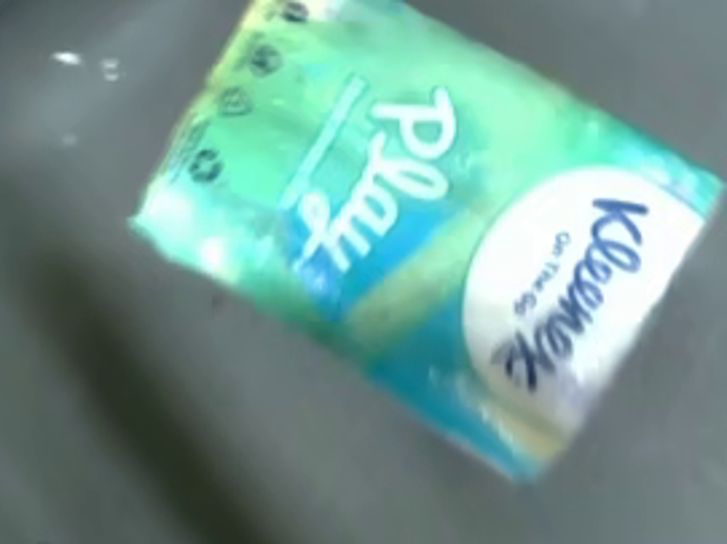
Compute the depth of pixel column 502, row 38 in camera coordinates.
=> Around 15.2 cm.
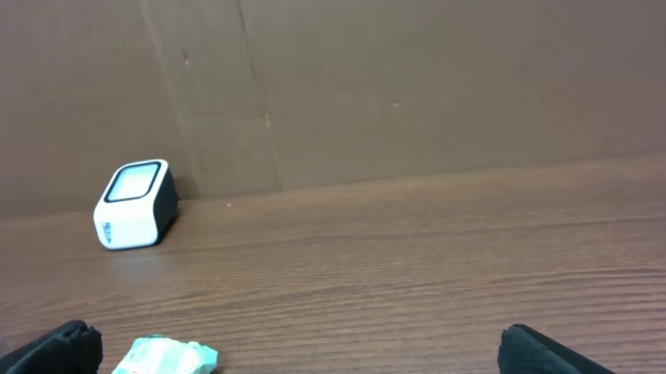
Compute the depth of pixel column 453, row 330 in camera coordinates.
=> Around 33.6 cm.
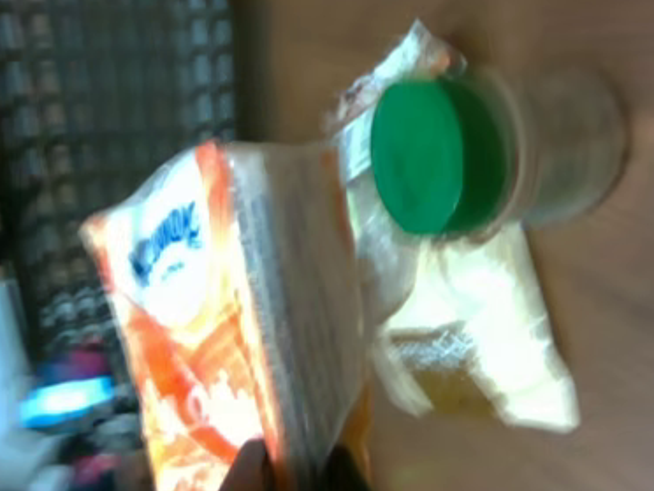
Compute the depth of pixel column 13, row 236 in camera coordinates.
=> Around 48.7 cm.
